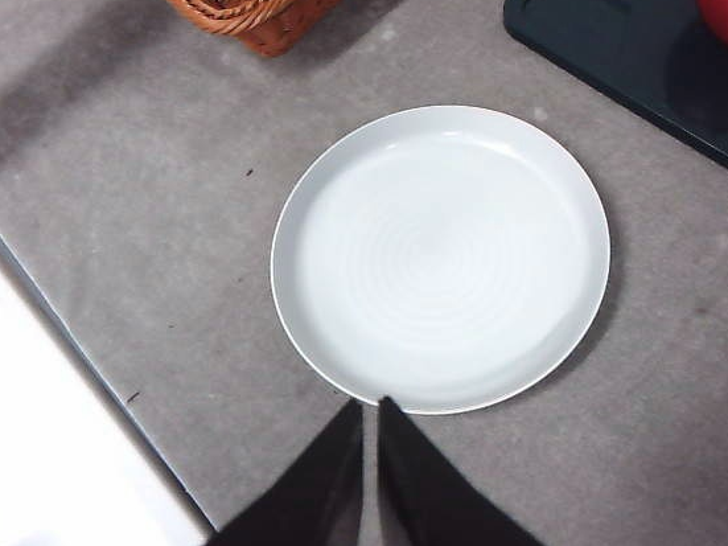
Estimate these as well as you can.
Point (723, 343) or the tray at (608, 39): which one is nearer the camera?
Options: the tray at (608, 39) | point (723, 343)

point (723, 343)

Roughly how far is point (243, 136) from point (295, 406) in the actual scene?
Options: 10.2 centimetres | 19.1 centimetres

19.1 centimetres

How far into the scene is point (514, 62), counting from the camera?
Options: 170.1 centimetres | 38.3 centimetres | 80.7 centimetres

38.3 centimetres

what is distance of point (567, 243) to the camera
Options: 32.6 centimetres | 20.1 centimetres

32.6 centimetres

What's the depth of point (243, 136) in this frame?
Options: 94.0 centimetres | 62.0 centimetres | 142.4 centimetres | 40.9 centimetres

40.9 centimetres

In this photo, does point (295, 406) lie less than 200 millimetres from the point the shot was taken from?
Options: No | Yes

No

